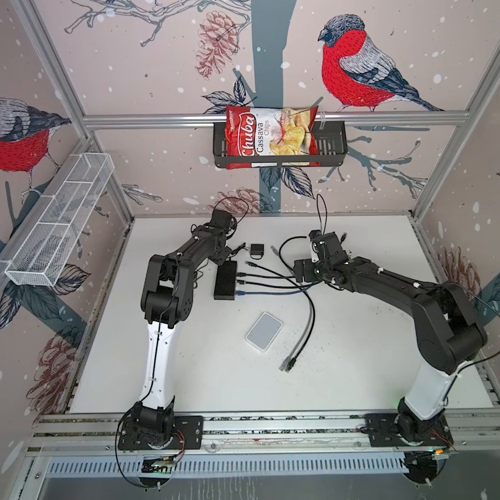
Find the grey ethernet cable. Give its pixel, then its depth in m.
(283, 362), 0.856 m
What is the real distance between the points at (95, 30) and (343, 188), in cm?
94.5
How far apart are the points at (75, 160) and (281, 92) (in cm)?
65.4
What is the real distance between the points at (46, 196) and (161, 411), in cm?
60.4
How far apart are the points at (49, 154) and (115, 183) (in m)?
0.313
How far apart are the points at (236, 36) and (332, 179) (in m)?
0.590
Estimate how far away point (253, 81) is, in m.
0.915
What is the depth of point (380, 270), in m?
0.636
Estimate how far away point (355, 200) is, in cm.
123.1
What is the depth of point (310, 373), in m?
0.845
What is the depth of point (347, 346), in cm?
89.4
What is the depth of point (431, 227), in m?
1.216
